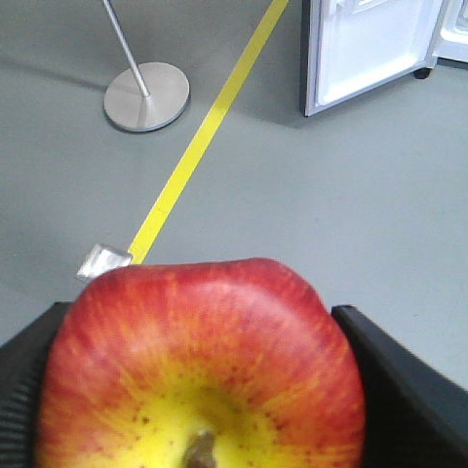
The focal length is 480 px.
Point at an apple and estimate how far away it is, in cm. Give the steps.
Position in the image: (219, 365)
Edge pixels: (47, 363), (355, 363)
Size in pixels = 355 − 47 = 308 px
Real size ≈ 6.2 cm
Distance from the camera = focal length × real size / size in pixels = 480 × 6.2 / 308 = 9.7 cm
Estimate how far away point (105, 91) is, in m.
1.615
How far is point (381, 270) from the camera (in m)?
1.154
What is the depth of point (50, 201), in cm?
142.0
